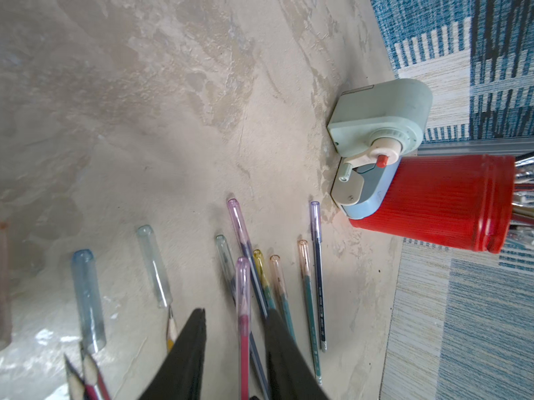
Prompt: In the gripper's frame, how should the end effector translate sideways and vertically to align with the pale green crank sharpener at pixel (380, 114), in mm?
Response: 141mm to the right, 54mm up

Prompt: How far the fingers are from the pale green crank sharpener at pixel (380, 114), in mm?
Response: approx 226mm

